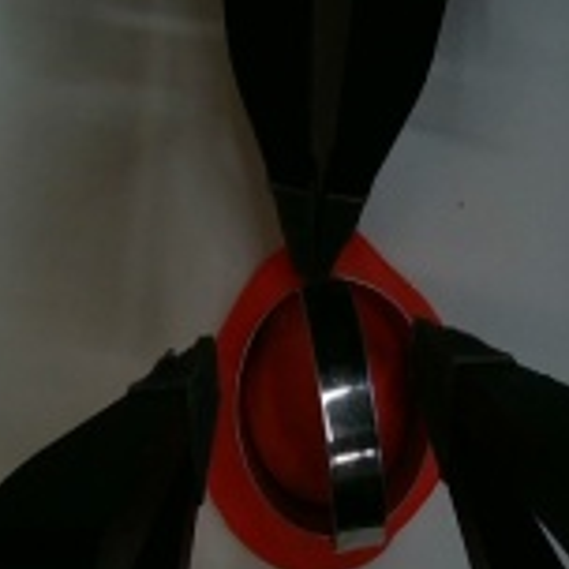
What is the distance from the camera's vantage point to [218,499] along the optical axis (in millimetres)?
189

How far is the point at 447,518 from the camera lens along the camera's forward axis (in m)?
0.195

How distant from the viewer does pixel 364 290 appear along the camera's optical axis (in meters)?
0.182

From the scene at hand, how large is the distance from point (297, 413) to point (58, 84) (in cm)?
11.5

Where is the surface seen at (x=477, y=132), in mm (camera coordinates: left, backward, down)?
(-65, -198, -38)

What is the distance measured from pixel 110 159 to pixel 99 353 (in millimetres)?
49

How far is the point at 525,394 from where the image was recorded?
0.101 m

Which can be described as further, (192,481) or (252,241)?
(252,241)

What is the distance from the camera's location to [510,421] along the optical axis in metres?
0.095

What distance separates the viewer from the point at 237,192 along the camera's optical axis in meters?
0.196

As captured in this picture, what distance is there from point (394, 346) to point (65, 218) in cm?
11.3

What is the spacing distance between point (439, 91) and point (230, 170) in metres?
0.074

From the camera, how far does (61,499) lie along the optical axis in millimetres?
79

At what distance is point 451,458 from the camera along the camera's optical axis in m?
0.125

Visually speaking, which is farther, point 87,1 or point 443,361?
point 87,1

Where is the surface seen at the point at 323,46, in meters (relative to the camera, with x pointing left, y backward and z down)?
(-0.013, -0.196, -0.060)

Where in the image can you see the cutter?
(342, 428)

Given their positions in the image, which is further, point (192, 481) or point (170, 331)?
point (170, 331)
